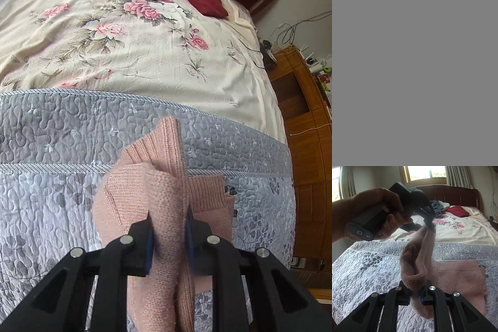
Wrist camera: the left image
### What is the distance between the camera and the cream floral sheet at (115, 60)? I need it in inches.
12.9 in

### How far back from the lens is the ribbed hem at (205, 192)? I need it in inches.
13.6 in

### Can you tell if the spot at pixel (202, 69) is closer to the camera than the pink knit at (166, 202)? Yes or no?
no

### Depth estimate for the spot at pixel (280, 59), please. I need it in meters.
1.291 m

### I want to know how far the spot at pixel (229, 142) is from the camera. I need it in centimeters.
42.2 cm

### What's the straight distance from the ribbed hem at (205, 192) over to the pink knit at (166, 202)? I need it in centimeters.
25.9 cm

